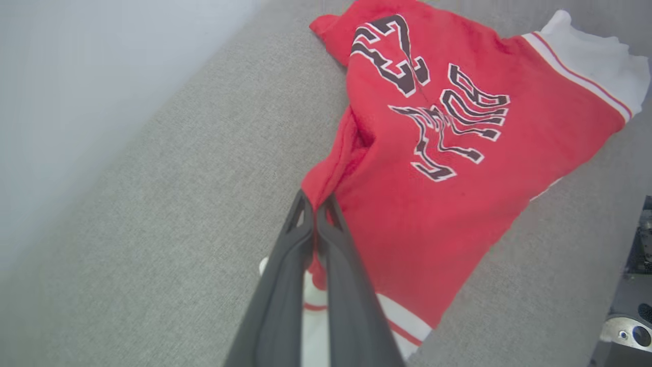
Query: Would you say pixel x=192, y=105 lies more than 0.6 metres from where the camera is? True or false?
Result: false
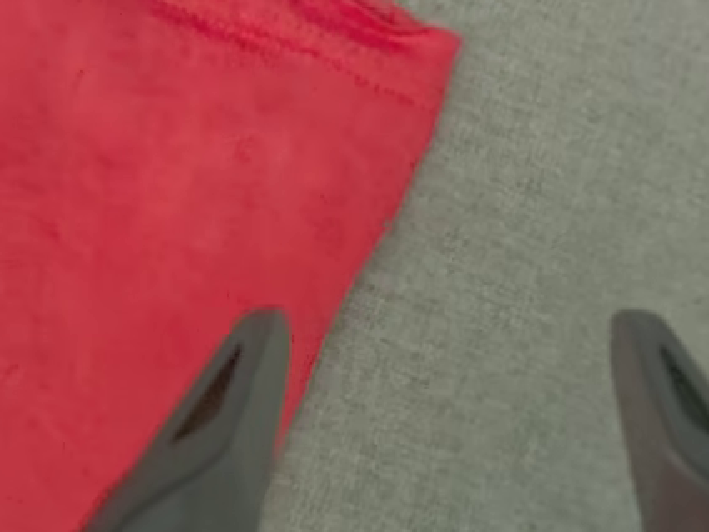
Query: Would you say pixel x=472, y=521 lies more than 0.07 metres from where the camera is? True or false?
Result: true
